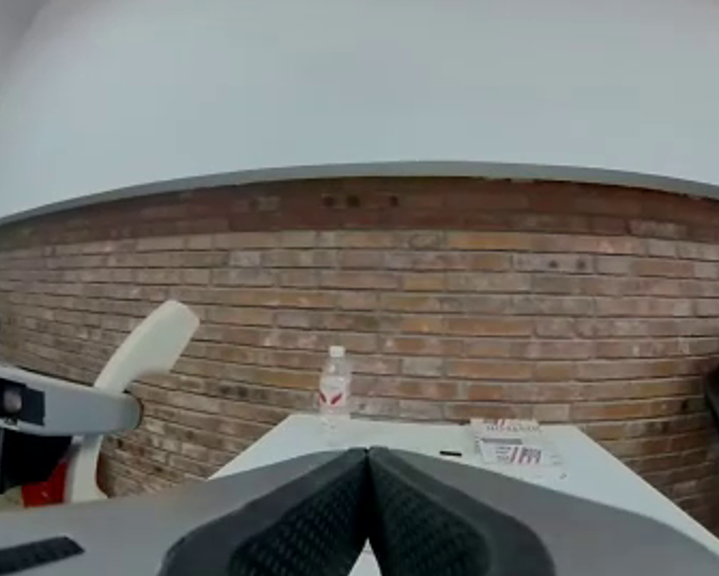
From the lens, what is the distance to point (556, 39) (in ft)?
2.334

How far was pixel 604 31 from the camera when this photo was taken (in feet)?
2.249

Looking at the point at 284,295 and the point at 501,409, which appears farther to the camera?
the point at 284,295

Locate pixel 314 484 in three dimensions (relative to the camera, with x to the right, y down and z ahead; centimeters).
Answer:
(-1.3, 5.5, 8.3)

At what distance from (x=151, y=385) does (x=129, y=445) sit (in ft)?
0.990

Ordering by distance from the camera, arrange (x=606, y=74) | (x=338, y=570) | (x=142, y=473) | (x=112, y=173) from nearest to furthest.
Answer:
(x=338, y=570) < (x=606, y=74) < (x=112, y=173) < (x=142, y=473)

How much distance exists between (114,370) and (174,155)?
0.938 metres

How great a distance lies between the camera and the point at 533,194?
838 millimetres

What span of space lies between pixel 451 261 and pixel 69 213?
1651mm

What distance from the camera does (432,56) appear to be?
2.518 ft

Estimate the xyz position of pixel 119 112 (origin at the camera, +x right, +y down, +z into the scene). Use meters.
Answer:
(-0.878, -0.637, 0.946)

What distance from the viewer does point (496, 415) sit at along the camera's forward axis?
0.815 m

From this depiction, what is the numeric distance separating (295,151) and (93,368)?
3.907 feet

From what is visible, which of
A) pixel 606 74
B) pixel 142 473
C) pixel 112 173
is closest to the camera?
pixel 606 74

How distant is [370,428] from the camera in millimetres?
822

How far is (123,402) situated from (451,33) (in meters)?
1.070

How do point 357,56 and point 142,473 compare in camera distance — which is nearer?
point 357,56

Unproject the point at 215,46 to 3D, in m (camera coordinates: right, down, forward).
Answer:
(-0.475, -0.793, 0.874)

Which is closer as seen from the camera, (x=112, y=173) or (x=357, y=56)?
(x=357, y=56)

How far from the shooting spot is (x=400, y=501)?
8.4 centimetres

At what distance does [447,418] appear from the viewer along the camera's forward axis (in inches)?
33.06

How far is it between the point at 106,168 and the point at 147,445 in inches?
40.44

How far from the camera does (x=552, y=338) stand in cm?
80.2
